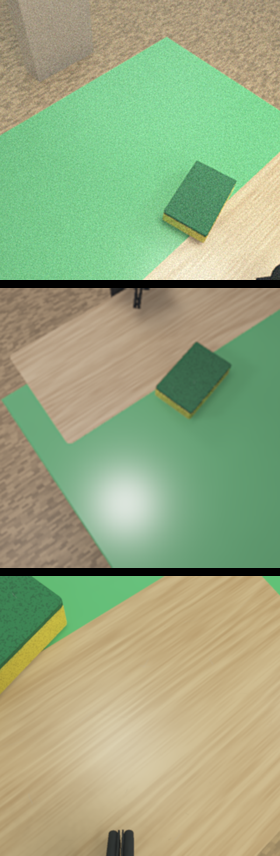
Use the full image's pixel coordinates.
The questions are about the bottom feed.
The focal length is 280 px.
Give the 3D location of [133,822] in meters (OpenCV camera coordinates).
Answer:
(-0.004, 0.070, 0.185)

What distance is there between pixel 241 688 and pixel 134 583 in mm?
120

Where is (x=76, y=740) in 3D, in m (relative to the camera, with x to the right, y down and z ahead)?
(-0.043, 0.017, 0.193)

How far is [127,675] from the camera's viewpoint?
0.209 m

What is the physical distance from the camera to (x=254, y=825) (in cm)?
19.4

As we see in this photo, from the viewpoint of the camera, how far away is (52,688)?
0.654ft

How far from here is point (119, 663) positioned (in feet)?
0.691

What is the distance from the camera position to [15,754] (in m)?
0.186

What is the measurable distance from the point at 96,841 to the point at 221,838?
8.4 cm

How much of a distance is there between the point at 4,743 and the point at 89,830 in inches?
3.13

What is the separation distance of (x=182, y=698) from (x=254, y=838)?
11.0cm

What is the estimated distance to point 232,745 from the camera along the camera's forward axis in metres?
0.207

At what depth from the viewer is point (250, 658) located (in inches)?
8.93

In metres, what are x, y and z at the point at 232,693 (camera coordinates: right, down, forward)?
(0.071, -0.017, 0.217)

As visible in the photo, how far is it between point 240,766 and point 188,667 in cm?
8.3

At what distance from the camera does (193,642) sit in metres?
0.223

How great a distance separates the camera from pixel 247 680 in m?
0.221

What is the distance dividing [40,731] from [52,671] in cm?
4.5
